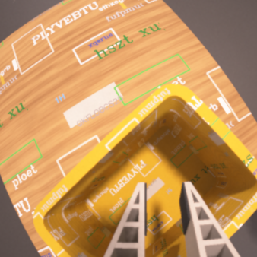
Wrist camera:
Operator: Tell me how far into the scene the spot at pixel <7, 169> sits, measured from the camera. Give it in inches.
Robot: It's about 7.9 in away.
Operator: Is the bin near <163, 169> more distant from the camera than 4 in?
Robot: yes
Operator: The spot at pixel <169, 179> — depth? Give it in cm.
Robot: Depth: 17.7 cm.
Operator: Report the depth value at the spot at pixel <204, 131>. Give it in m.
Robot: The camera is 0.118 m from the spot at pixel <204, 131>.
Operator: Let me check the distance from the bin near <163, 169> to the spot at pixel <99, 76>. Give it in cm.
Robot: Roughly 11.3 cm.
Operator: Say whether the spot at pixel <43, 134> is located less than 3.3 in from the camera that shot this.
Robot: no
